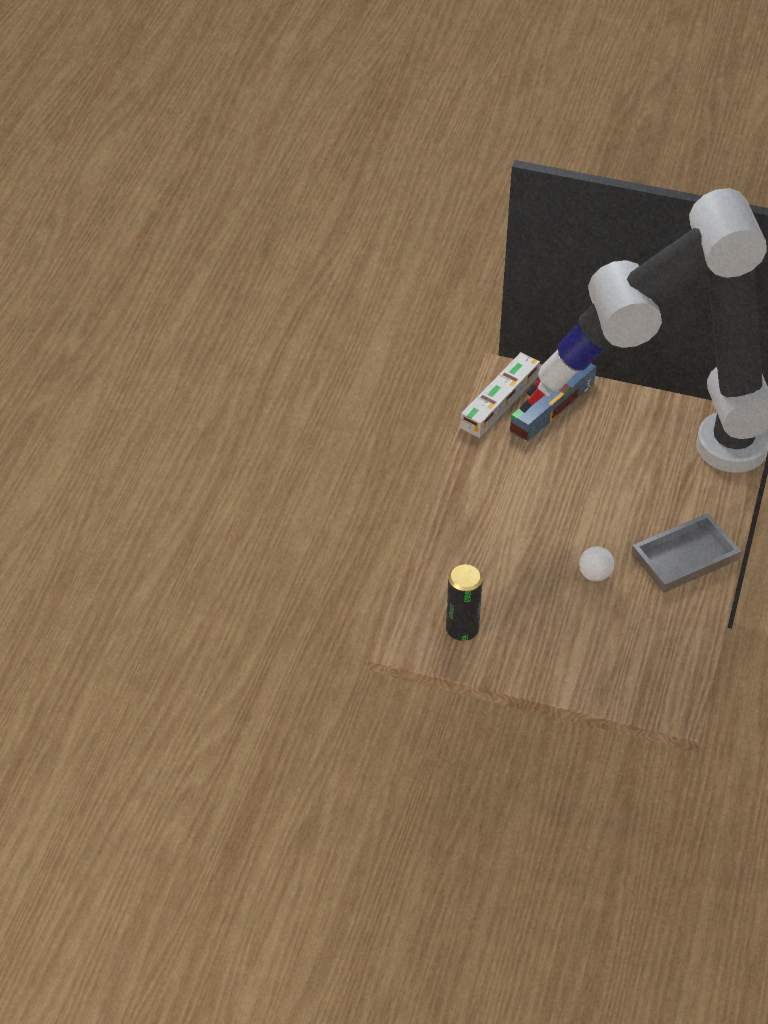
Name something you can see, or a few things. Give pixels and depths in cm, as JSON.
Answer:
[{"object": "can", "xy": [464, 602], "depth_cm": 291.9}]

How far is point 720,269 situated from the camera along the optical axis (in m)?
2.888

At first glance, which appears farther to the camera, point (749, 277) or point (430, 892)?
point (430, 892)

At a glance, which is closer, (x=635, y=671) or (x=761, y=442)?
(x=635, y=671)

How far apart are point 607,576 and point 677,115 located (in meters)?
2.545

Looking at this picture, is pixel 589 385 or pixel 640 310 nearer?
pixel 640 310

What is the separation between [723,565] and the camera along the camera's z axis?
310.0 centimetres

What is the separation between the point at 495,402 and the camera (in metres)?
3.298

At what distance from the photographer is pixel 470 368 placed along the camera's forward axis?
15.010ft

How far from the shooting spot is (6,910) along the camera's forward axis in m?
3.586

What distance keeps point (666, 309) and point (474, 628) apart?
821mm

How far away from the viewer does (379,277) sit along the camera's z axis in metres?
4.793

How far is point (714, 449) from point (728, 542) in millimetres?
198

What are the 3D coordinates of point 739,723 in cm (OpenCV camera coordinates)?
(73.1, 43.5, 388.4)

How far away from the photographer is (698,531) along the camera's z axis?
3.149m

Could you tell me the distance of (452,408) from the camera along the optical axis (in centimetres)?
448.4

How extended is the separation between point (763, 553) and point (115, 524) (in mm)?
1445

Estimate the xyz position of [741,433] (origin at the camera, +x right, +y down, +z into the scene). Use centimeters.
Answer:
(60.2, -13.2, 317.9)
